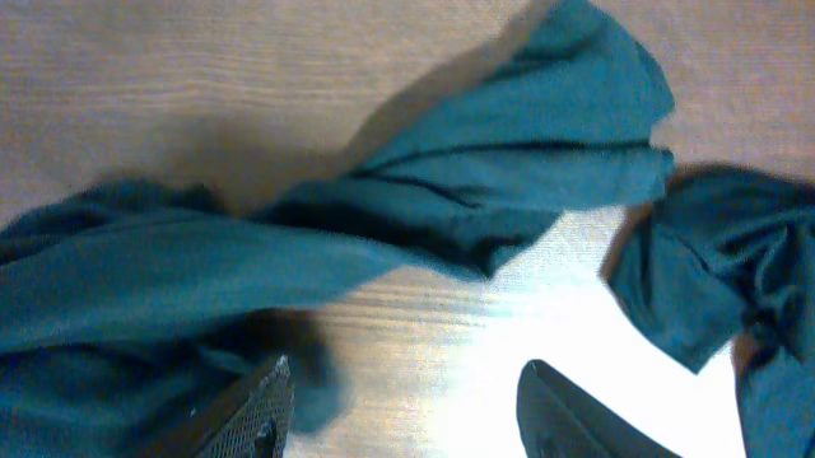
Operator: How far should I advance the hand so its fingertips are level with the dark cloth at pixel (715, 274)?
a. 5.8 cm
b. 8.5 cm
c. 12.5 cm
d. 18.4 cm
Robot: d.
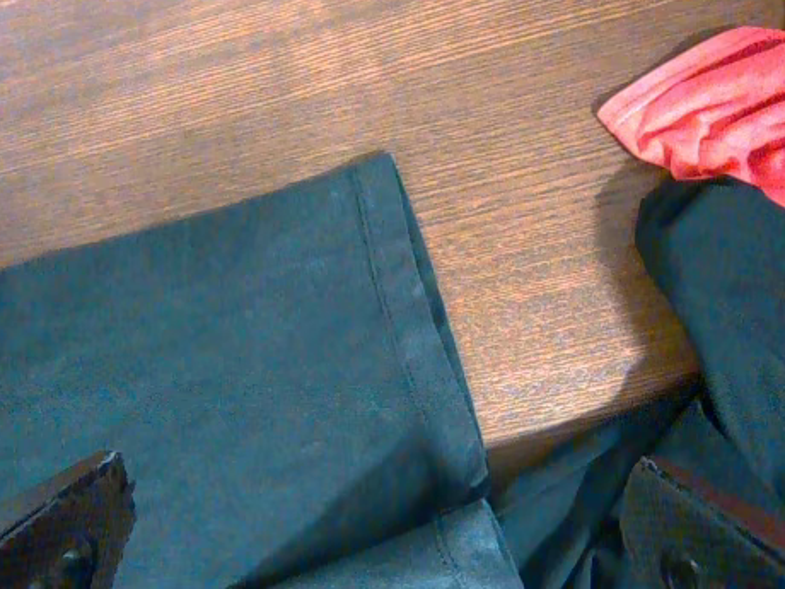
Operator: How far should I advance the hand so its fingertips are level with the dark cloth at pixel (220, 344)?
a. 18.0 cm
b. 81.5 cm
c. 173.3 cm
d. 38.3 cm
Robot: a.
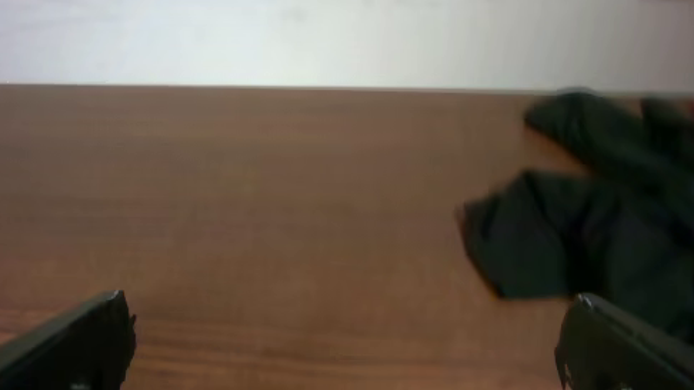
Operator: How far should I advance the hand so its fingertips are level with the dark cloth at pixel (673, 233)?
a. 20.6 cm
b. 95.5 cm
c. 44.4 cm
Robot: a.
